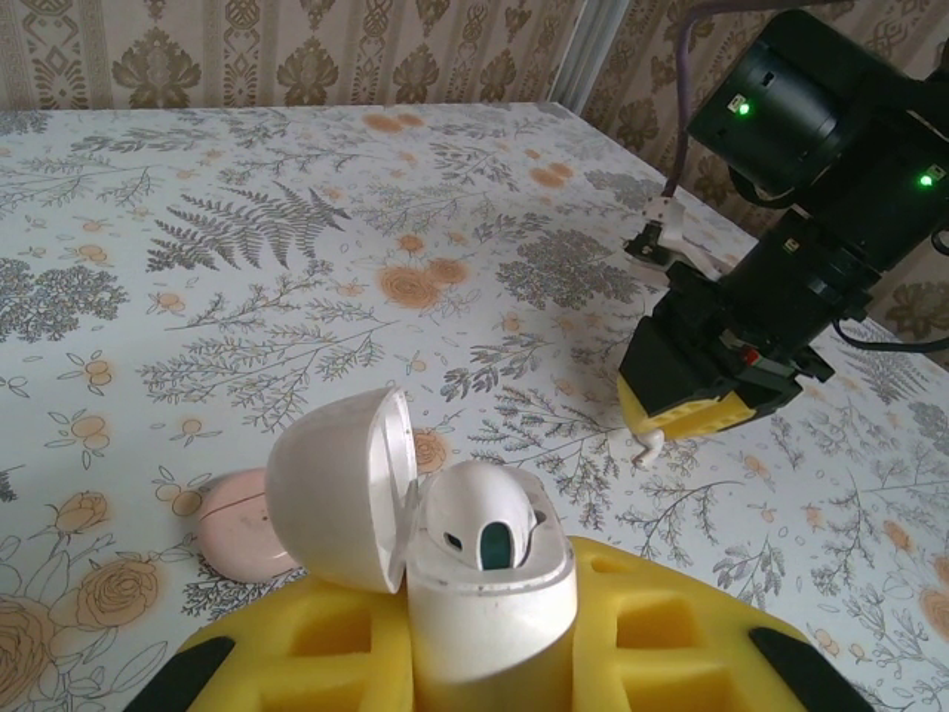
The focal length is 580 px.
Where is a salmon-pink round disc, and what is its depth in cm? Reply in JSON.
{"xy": [245, 522], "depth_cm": 23.3}
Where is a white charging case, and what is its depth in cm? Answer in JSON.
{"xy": [490, 601], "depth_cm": 5.9}
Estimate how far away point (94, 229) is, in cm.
35.5
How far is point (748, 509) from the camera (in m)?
0.36
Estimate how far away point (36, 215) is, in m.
0.35
